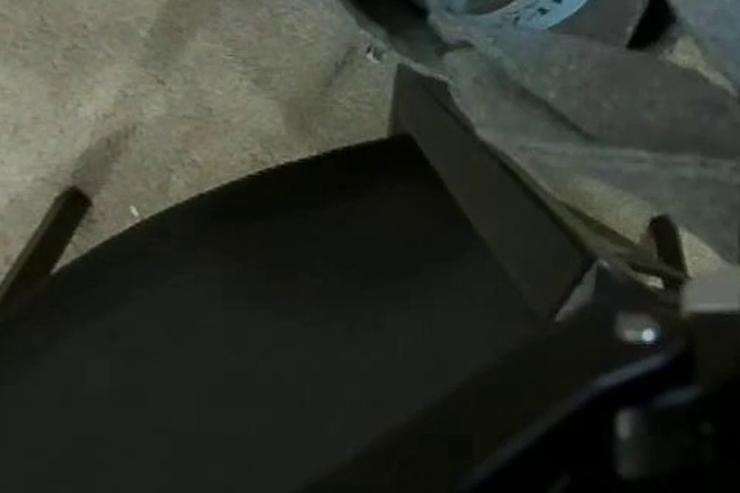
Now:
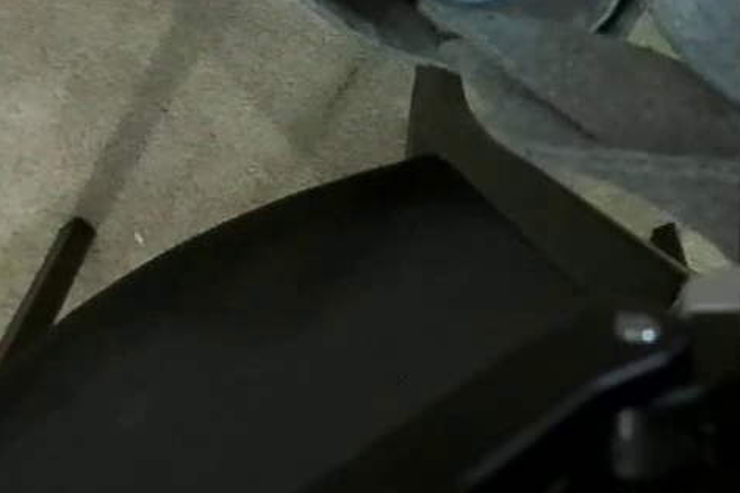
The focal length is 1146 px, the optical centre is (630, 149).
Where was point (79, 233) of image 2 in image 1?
[73, 203]
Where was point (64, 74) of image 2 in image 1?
[63, 43]
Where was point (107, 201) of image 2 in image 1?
[102, 171]
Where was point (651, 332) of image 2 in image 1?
on the gripper
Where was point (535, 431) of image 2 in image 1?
on the gripper
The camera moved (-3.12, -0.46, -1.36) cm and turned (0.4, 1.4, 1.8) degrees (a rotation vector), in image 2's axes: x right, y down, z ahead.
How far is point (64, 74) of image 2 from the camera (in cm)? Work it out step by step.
Match in image 1: (63, 43)
Lens distortion: small
Without the rotation = (63, 43) rotated by (-0.4, -1.4, -1.8) degrees = (25, 68)
Parallax in x = 25 − 64 = -39 px
Pixels from centre = 25 − 630 = -605 px
Depth = (focal length × move right − pixels from centre × move ahead) ÷ parallax = (1146 × (-3.12) − (-605) × (-1.36)) ÷ (-39) = (-3575.52 − 822.8) ÷ (-39) = -4398.32 ÷ (-39) = 112.8 cm
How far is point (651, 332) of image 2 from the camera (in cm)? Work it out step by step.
Match in image 1: it moves with the camera, so can't triangulate
Depth ≈ 11.9 cm
